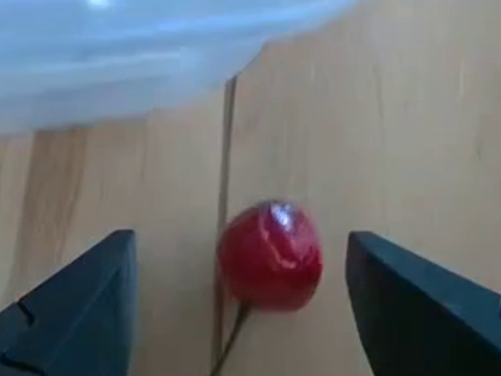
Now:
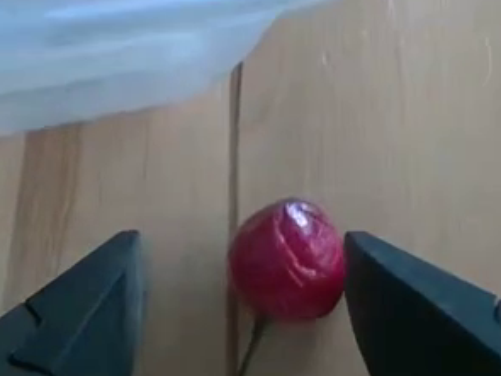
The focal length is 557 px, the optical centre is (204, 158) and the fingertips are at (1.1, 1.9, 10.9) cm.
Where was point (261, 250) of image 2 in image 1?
[246, 246]
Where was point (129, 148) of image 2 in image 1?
[130, 149]
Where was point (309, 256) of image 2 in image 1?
[290, 250]
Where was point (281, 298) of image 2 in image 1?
[263, 288]
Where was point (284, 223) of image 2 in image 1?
[268, 222]
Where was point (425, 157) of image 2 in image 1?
[399, 167]
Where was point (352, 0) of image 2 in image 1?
[338, 22]
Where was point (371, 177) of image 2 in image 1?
[349, 183]
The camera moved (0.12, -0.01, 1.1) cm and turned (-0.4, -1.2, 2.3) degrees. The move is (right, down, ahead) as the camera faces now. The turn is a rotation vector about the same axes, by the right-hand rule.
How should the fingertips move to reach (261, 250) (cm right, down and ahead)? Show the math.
Match in image 1: (246, 246)
Lens distortion: small
Corrected for the turn = (246, 246) rotated by (0.4, 1.2, -2.3) degrees = (261, 240)
Disparity in y = 240 - 250 = -10 px
Pixels from centre = 240 - 158 = 82 px
Depth = (focal length × move down - pixels from centre × move ahead) / disparity = (557 × (-0.01) - 82 × 1.1) / (-10) = (-5.57 - 90.2) / (-10) = -95.77 / (-10) = 9.6 cm
Right of the camera = (x - centre x) × depth / focal length = (261 - 204) × 9.6 / 557 = 1.0 cm
Down from the camera = (y - centre y) × depth / focal length = (250 - 158) × 9.6 / 557 = 1.6 cm
Offset = (right, down, depth) - fingertips = (1.0, 1.6, 9.6) - (1.1, 1.9, 10.9) = (-0.1, -0.3, -1.3) cm
Between the fingers? yes
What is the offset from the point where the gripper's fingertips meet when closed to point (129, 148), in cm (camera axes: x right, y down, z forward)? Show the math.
Match in image 1: (130, 149)
Lens distortion: small
Corrected for the turn = (130, 149) rotated by (0.4, 1.2, -2.3) degrees = (141, 148)
Disparity in x = 141 - 129 = 12 px
Pixels from centre = 141 - 204 = -63 px
Depth = (focal length × move right - pixels from centre × move ahead) / disparity = (557 × 0.12 - (-63) × 1.1) / 12 = (66.84 - (-69.3)) / 12 = 136.14 / 12 = 11.3 cm
Right of the camera = (x - centre x) × depth / focal length = (129 - 204) × 11.3 / 557 = -1.5 cm
Down from the camera = (y - centre y) × depth / focal length = (148 - 158) × 11.3 / 557 = -0.2 cm
Offset = (right, down, depth) - fingertips = (-1.5, -0.2, 11.3) - (1.1, 1.9, 10.9) = (-2.6, -2.1, 0.4) cm
Between the fingers? maybe
